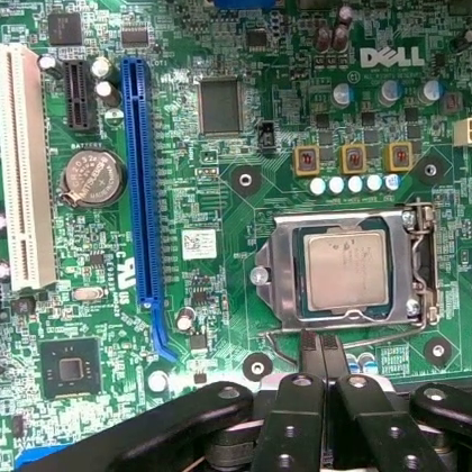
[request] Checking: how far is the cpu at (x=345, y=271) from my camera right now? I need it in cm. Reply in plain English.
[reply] From where the picture was taken, the cpu at (x=345, y=271) is about 17.6 centimeters away.
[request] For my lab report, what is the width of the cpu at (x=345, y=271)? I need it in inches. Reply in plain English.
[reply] The physical width of the cpu at (x=345, y=271) comes out to 1.3 inches.
